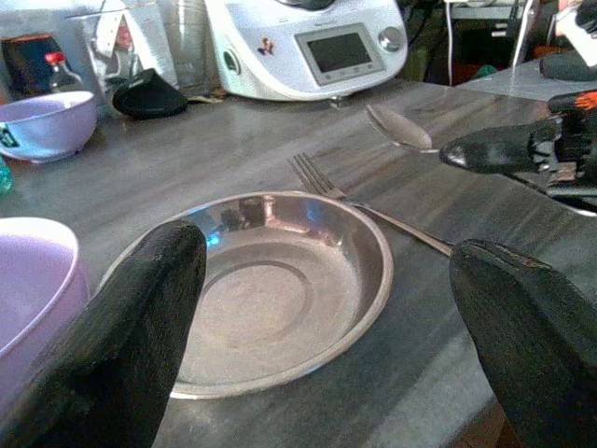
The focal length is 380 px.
proximity winner point (366,90) vs point (469,164): point (469,164)
point (140,217) z distance from camera (centimeters): 33.3
nearest pick (point (528,371), point (563,233)): point (528,371)
Euclidean point (563,233)–point (366,90) (centimeters): 42.0
est. distance point (339,208) to point (528,371) (centimeters): 18.3
point (339,208) z-depth (centimeters): 24.7
Euclidean distance point (140,217) to point (469,164) (centimeters): 27.0
